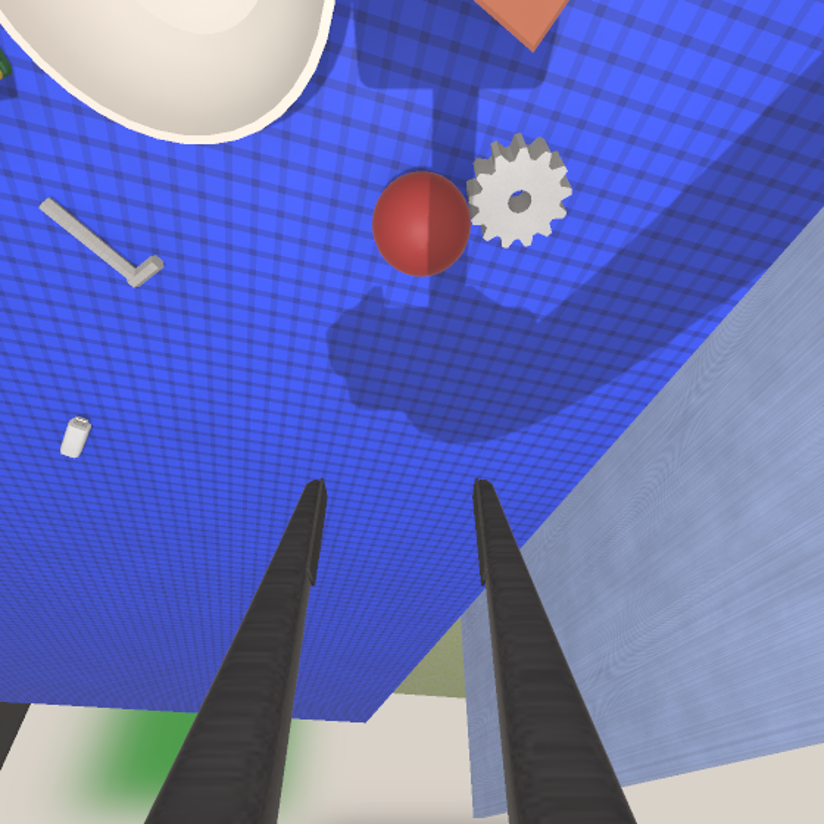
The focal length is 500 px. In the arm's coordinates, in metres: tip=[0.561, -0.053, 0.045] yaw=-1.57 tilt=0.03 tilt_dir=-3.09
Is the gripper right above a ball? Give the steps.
Ball: at (421, 224)
Where the gripper would land: (404, 251)
Offset right in the picture ≈ 0.007 m
Offset up in the picture ≈ 0.011 m
Picture right, in the arm's axes = (cos(yaw), sin(yaw)) = (cos(-1.57), sin(-1.57)) = (0.001, -1.000)
Picture up, in the arm's axes = (-sin(yaw), cos(yaw)) = (1.000, 0.001)
Move = offset right × picture right + offset up × picture up = 0.007 × (0.001, -1.000) + 0.011 × (1.000, 0.001) = (0.011, -0.007) m
Goal = tip + move = (0.561, -0.053) + (0.011, -0.007) = (0.572, -0.060) m
Distance to move = √(0.011² + (-0.007)²) = 0.013 m
Lined up (within 0.02 m)? 0.013 < 0.02, so yes
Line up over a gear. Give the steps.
Gear: at (512, 177)
Where the gripper would land: (404, 251)
Offset right in the picture ≈ 0.045 m
Offset up in the picture ≈ 0.019 m
Picture right, in the arm's axes = (cos(yaw), sin(yaw)) = (cos(-1.57), sin(-1.57)) = (0.001, -1.000)
Picture up, in the arm's axes = (-sin(yaw), cos(yaw)) = (1.000, 0.001)
Move = offset right × picture right + offset up × picture up = 0.045 × (0.001, -1.000) + 0.019 × (1.000, 0.001) = (0.019, -0.045) m
Goal = tip + move = (0.561, -0.053) + (0.019, -0.045) = (0.580, -0.098) m
Distance to move = √(0.019² + (-0.045)²) = 0.049 m
Lined up before the move (within 0.02 m)? 0.049 ≥ 0.02, so no
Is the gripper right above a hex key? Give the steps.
Hex key: at (100, 246)
Where the gripper would land: (404, 251)
Offset right in the picture ≈ -0.148 m
Offset up in the picture ≈ -0.017 m
Picture right, in the arm's axes = (cos(yaw), sin(yaw)) = (cos(-1.57), sin(-1.57)) = (0.001, -1.000)
Picture up, in the arm's axes = (-sin(yaw), cos(yaw)) = (1.000, 0.001)
Move = offset right × picture right + offset up × picture up = -0.148 × (0.001, -1.000) + (-0.017) × (1.000, 0.001) = (-0.017, 0.148) m
Goal = tip + move = (0.561, -0.053) + (-0.017, 0.148) = (0.544, 0.095) m
Distance to move = √((-0.017)² + 0.148²) = 0.149 m
Lined up (within 0.02 m)? 0.149 ≥ 0.02, so no
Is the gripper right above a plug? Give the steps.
Plug: at (75, 437)
Where the gripper would land: (404, 251)
Offset right in the picture ≈ -0.231 m
Offset up in the picture ≈ -0.158 m
Picture right, in the arm's axes = (cos(yaw), sin(yaw)) = (cos(-1.57), sin(-1.57)) = (0.001, -1.000)
Picture up, in the arm's axes = (-sin(yaw), cos(yaw)) = (1.000, 0.001)
Move = offset right × picture right + offset up × picture up = -0.231 × (0.001, -1.000) + (-0.158) × (1.000, 0.001) = (-0.158, 0.231) m
Goal = tip + move = (0.561, -0.053) + (-0.158, 0.231) = (0.403, 0.178) m
Distance to move = √((-0.158)² + 0.231²) = 0.280 m
Lined up (within 0.02 m)? 0.280 ≥ 0.02, so no
